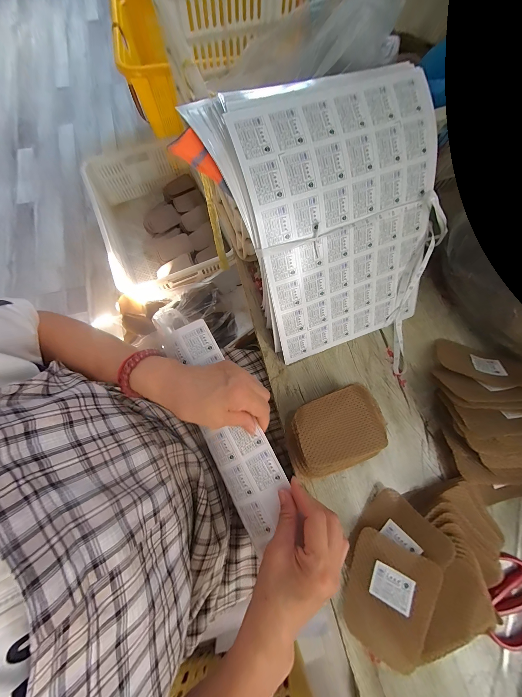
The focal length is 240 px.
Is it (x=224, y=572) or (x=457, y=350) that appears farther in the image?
(x=457, y=350)

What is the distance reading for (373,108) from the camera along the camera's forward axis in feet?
0.924

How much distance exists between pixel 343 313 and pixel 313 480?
0.860 ft

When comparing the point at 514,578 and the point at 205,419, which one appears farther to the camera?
the point at 514,578

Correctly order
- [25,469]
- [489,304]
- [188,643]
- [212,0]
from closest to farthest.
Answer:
[25,469]
[188,643]
[489,304]
[212,0]

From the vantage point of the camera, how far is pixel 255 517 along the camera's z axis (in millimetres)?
282

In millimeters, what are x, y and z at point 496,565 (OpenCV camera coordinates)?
(310, 285, 313)

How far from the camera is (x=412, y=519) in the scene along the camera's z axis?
328 mm

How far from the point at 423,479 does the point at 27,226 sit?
6.336 feet

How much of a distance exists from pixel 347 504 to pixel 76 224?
1.675m

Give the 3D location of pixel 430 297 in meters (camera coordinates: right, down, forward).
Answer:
(0.325, -0.098, 0.454)

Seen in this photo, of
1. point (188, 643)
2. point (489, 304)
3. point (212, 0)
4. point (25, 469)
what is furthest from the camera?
point (212, 0)

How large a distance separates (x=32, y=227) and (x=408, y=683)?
78.97 inches

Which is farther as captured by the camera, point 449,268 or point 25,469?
point 449,268

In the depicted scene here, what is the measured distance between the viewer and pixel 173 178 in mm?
1185

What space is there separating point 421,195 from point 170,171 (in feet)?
4.072

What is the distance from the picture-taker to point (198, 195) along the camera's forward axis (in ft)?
3.466

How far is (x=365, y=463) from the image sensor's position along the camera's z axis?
371mm

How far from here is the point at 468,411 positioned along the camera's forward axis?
0.342m

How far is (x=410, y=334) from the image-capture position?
0.428m

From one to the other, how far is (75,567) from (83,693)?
0.228ft

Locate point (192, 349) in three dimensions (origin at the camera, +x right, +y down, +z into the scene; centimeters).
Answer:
(-9.2, 0.1, 31.8)

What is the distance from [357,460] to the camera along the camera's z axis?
33.8 centimetres
